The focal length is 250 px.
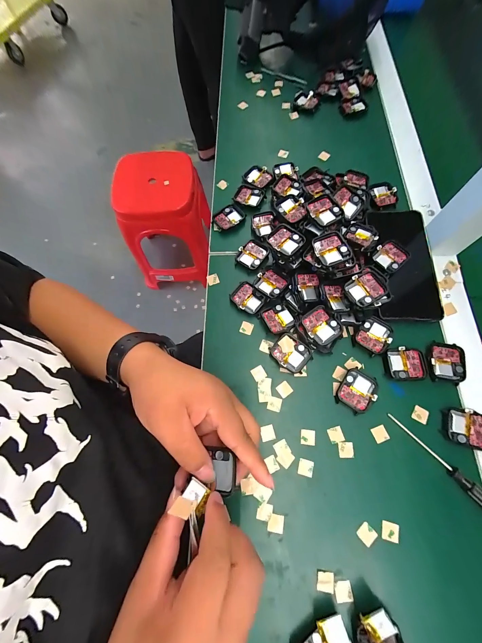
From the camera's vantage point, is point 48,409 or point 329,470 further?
point 329,470

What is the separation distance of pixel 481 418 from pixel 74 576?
400mm

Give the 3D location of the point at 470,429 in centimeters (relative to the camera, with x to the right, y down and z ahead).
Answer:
(24.4, 11.5, 26.6)

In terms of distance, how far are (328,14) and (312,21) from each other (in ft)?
0.125

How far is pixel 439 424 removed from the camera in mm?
275

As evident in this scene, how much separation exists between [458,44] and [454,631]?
4.935 feet

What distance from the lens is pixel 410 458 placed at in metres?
0.268

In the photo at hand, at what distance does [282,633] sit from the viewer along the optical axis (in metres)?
0.228

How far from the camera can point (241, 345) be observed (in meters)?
0.321

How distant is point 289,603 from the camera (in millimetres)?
234

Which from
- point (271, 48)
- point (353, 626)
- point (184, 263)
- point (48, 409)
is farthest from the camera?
point (184, 263)

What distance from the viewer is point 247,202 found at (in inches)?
15.32

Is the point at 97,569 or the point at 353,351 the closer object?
the point at 97,569

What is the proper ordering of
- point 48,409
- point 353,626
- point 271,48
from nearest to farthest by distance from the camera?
point 48,409, point 353,626, point 271,48

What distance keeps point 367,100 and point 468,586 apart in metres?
0.668

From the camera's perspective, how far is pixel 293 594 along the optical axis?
0.236 m

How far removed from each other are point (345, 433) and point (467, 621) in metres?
0.173

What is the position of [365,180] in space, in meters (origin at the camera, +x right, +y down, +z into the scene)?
(0.188, -0.214, 0.380)

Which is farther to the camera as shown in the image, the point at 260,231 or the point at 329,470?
the point at 260,231

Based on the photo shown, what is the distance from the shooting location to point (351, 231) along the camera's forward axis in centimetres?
32.4

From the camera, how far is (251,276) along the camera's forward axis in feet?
1.126

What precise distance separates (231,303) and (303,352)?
0.114m

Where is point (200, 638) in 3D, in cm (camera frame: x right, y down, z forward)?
(-2.2, 17.3, 13.7)
